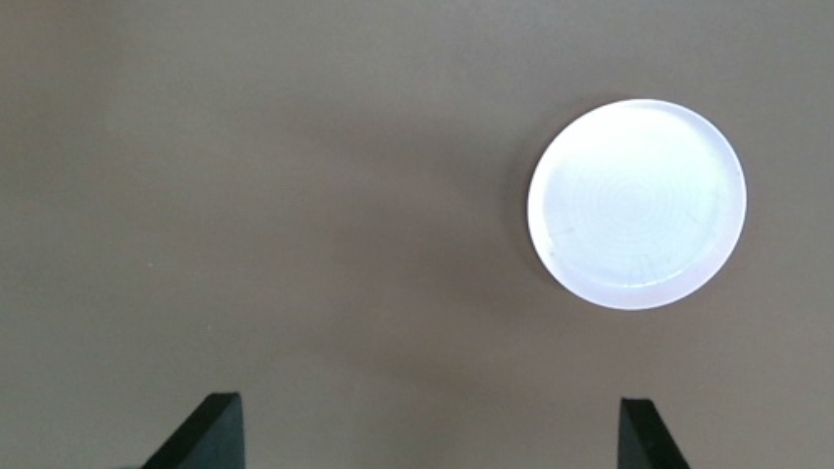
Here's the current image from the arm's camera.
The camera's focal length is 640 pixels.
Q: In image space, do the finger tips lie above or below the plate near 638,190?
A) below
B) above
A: A) below
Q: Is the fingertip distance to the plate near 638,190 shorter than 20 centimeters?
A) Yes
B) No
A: B) No
